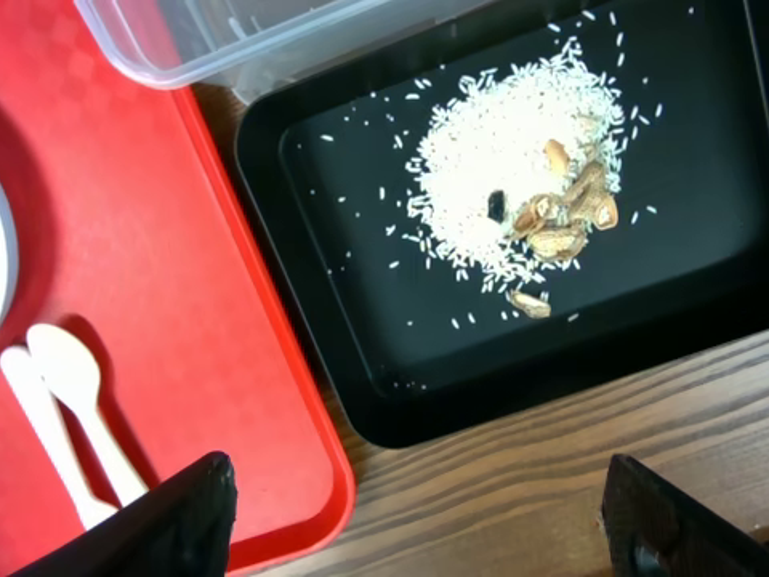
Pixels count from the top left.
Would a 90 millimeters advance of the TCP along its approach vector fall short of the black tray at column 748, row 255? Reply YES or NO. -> YES.
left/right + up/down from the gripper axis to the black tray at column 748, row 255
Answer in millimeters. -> Right by 181 millimeters, down by 31 millimeters.
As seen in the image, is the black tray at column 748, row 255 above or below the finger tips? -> Above.
